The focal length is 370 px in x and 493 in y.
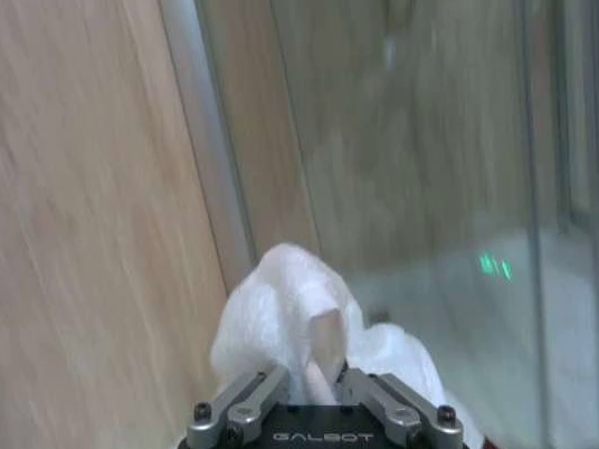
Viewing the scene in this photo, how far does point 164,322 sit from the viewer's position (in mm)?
335

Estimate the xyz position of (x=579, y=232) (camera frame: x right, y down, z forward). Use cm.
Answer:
(35.8, 0.8, 46.8)

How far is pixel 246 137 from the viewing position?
18.19 inches

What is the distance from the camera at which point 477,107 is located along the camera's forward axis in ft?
1.471

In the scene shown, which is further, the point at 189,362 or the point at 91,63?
the point at 189,362

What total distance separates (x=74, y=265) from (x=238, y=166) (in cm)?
24.8

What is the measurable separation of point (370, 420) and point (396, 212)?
0.360m

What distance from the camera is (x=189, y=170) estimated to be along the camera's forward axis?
16.63 inches

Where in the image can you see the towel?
(286,321)

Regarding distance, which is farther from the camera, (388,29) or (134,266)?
(388,29)

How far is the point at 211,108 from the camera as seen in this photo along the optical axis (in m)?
0.438

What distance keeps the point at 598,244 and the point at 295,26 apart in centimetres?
42.9

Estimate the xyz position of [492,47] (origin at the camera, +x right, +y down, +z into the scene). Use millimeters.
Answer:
(236, -163, 453)

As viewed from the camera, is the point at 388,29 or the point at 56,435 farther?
the point at 388,29

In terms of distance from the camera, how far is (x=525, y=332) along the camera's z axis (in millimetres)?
472

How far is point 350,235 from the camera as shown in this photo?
1.594 ft

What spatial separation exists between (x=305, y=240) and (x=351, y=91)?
0.155 meters

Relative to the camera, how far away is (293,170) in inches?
18.60
